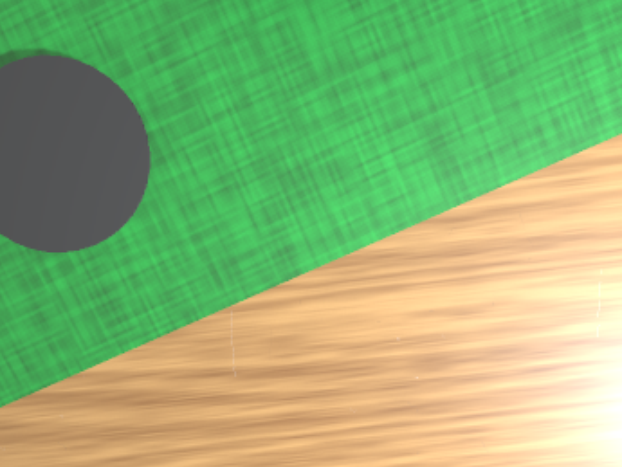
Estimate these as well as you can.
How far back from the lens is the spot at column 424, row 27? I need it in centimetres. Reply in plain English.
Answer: The camera is separated from the spot at column 424, row 27 by 27.6 centimetres.
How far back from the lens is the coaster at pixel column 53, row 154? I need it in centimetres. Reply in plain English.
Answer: The camera is separated from the coaster at pixel column 53, row 154 by 26.5 centimetres.
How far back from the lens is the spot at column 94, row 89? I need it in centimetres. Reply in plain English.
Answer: The camera is separated from the spot at column 94, row 89 by 26.4 centimetres.
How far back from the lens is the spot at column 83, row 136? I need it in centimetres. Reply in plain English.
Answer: The camera is separated from the spot at column 83, row 136 by 26.5 centimetres.
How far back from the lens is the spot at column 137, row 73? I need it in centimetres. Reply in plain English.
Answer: The camera is separated from the spot at column 137, row 73 by 26.9 centimetres.
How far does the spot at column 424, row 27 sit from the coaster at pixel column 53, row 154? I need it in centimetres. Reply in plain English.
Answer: Taking depth into account, the coaster at pixel column 53, row 154 and the spot at column 424, row 27 are 17.1 centimetres apart.
